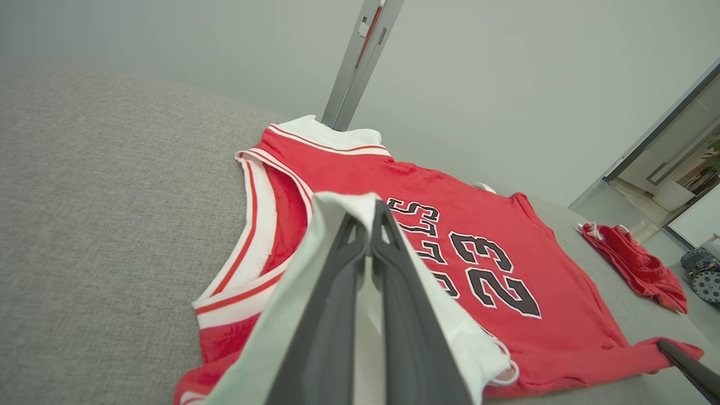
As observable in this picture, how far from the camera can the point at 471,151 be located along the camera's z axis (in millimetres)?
838

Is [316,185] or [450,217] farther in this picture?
[450,217]

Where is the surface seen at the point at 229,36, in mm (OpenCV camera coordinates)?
(-279, -327, 568)

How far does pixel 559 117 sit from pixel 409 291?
0.967 metres

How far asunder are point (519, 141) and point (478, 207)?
0.589 m

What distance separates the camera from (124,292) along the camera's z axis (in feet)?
0.459

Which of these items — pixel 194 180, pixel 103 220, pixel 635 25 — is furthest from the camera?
pixel 635 25

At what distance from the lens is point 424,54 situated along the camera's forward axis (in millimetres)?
644

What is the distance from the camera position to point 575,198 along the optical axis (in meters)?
1.039

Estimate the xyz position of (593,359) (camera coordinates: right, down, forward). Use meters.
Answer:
(0.196, 0.143, 0.220)

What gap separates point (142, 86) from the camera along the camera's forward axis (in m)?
0.301

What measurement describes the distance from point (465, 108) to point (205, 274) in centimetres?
74.8

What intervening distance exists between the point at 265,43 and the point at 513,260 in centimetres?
61.8

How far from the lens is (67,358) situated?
0.368 ft

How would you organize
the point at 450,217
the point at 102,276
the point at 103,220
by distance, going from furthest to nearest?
the point at 450,217, the point at 103,220, the point at 102,276

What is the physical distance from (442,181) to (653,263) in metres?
0.381

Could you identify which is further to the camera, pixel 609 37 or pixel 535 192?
pixel 535 192

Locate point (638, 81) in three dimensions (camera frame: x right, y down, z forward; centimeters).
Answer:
(81.2, -32.0, 76.1)

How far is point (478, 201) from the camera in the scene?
396 mm

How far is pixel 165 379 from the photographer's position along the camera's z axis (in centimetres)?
12.2

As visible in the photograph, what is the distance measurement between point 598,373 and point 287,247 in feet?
0.894

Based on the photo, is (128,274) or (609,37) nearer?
(128,274)

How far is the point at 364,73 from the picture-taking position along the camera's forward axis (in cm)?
65.2
